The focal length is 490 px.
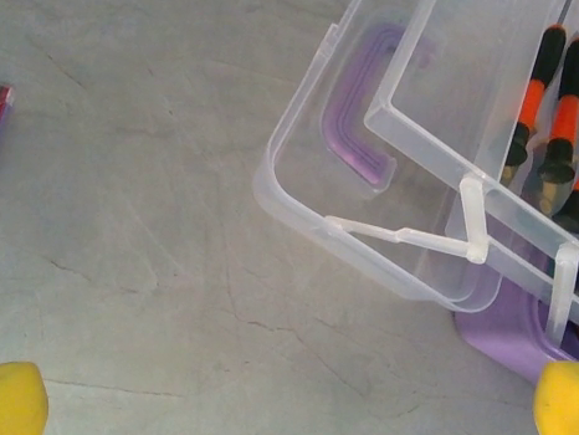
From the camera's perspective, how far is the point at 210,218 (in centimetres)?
28.2

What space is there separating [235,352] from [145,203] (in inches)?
3.77

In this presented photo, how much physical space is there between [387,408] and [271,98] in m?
0.207

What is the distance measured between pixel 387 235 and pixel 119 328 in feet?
0.493

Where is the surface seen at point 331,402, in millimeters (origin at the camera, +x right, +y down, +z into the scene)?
(24, 107, 285)

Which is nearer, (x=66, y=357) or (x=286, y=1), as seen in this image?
(x=66, y=357)

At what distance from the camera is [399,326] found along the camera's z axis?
31.5cm

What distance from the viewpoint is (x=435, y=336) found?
32.5 cm

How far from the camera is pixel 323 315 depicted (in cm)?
29.6

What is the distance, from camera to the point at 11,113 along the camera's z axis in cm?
25.1

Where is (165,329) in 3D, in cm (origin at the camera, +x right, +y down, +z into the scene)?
(-6.5, 5.9, 25.8)

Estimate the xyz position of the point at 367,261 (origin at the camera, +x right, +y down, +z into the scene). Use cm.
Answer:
(4.6, 2.6, 29.0)

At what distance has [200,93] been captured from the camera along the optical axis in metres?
0.297

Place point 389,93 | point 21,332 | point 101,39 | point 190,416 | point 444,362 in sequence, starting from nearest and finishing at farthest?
1. point 389,93
2. point 21,332
3. point 190,416
4. point 101,39
5. point 444,362

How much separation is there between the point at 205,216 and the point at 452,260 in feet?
0.554

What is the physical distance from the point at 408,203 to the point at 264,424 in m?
0.172

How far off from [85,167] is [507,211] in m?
0.211

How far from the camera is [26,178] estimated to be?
9.73 inches

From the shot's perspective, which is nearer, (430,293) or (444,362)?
(430,293)

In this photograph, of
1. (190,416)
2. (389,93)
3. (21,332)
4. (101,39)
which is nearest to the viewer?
(389,93)

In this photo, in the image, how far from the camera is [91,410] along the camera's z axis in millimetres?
236

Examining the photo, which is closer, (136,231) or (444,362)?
(136,231)

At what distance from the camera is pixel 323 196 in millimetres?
314
